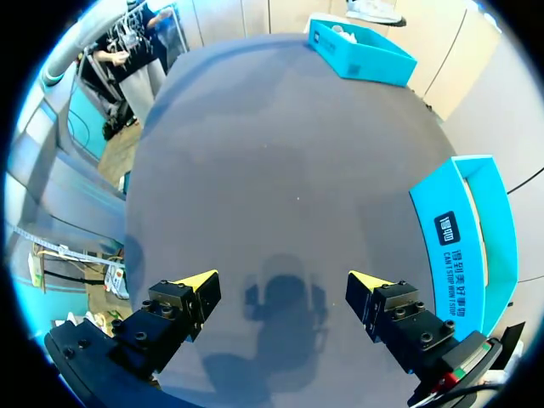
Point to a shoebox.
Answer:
[460, 237]

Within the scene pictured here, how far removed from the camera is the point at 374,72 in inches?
16.08

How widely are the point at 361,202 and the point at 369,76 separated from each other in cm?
47.3

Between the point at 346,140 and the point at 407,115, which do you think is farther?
the point at 407,115

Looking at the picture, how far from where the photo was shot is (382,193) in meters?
0.32

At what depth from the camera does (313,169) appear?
1.082 ft

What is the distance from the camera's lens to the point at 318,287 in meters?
0.27

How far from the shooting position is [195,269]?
0.27 m

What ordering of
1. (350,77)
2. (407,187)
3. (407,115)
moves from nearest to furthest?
1. (407,187)
2. (407,115)
3. (350,77)

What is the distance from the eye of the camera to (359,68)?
39.7 centimetres

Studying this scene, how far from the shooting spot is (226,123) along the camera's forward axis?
37.0 cm

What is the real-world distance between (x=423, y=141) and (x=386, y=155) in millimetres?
183

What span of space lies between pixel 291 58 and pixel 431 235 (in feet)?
2.29

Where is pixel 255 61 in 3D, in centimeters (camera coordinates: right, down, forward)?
(-10.2, -53.1, 47.5)

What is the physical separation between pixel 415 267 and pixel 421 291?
5.8cm

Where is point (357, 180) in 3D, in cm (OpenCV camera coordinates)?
(14.3, -5.5, 32.3)

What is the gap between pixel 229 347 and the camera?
23.0cm

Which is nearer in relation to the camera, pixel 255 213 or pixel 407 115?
pixel 255 213
